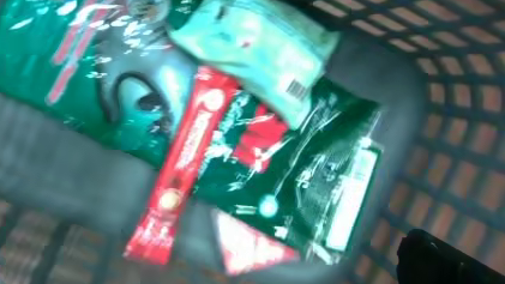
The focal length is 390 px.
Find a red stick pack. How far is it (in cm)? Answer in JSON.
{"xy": [186, 158], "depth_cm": 29.8}
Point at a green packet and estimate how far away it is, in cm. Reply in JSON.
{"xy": [72, 34], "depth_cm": 27.9}
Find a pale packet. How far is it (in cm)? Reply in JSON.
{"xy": [252, 26], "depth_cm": 28.5}
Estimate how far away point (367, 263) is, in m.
0.324
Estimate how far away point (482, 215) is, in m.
0.256
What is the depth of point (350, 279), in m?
0.330
